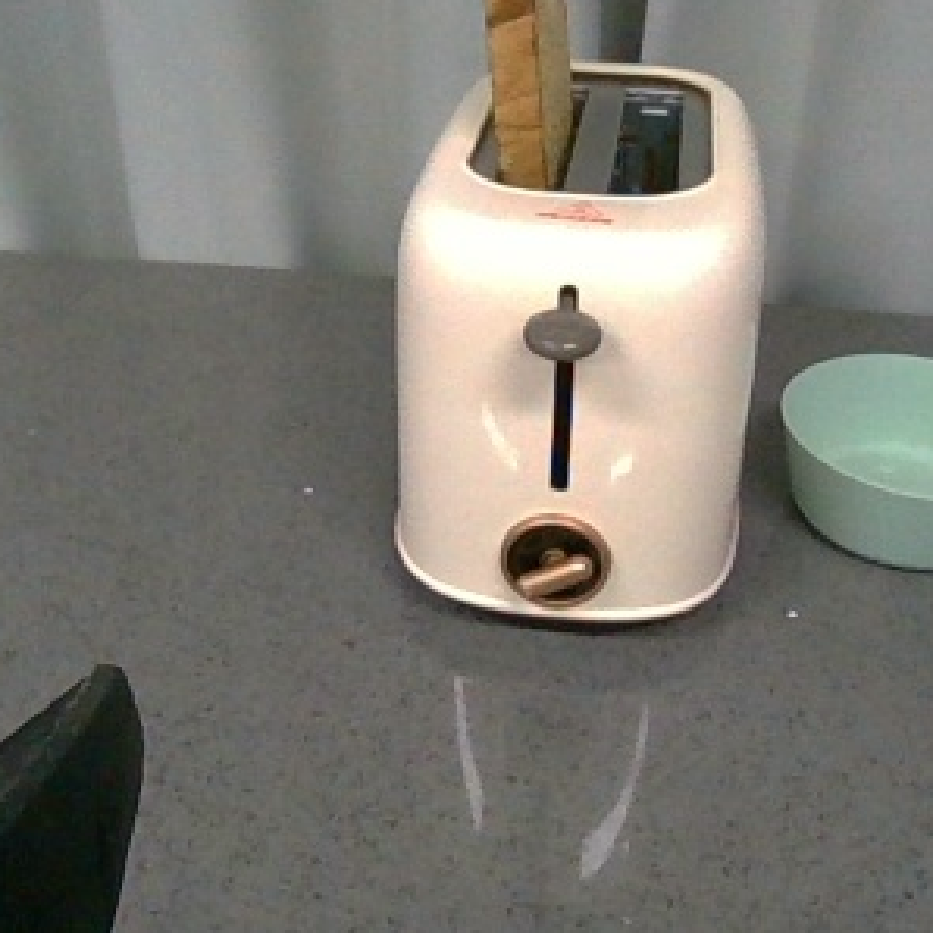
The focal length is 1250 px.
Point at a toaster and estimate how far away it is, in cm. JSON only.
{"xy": [583, 314], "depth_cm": 39.0}
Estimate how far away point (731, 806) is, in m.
0.411
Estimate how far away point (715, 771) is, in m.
0.424
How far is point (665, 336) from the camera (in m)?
0.402
